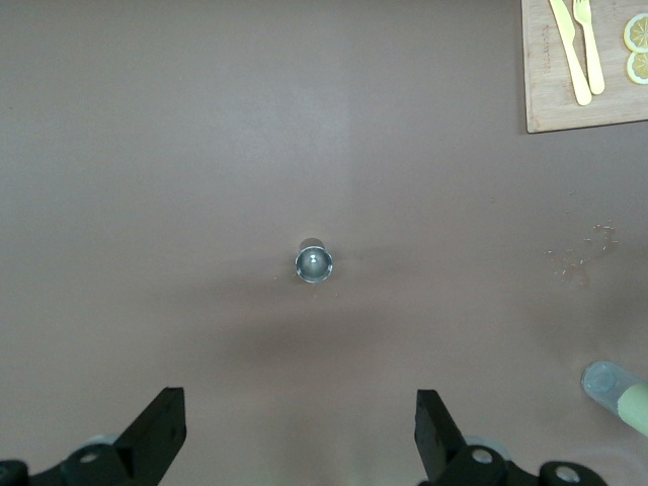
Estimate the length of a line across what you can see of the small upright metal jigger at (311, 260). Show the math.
Actual size ≈ 4.7 cm
Edge pixels: (296, 260), (331, 260)
Apparent size = 331 - 296 = 35 px
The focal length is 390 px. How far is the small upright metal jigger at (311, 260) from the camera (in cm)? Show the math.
Depth = focal length * actual size / apparent size = 390 * 4.7 / 35 = 52.4 cm
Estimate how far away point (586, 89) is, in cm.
58.6
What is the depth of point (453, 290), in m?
0.65
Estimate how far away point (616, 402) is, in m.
0.64
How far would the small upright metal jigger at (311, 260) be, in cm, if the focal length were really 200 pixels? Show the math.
Depth = focal length * actual size / apparent size = 200 * 4.7 / 35 = 26.9 cm
